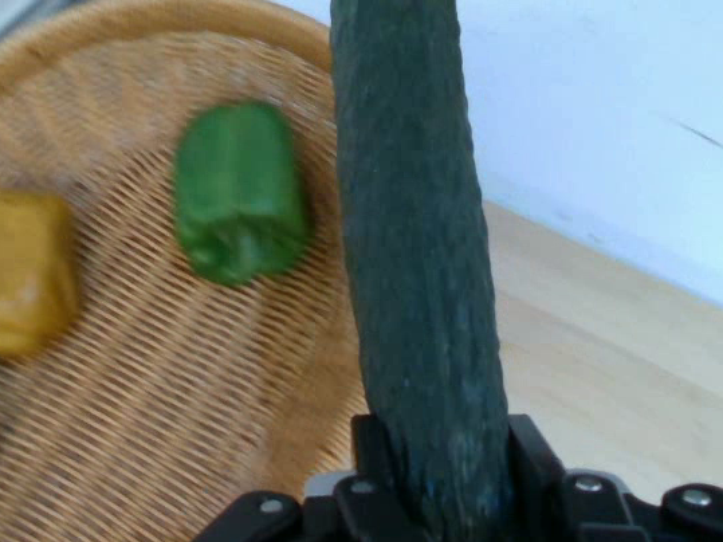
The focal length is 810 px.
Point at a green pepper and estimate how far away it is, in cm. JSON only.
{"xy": [242, 193], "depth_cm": 37.4}
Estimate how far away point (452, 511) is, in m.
0.150
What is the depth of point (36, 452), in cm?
40.2
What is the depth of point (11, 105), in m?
0.425
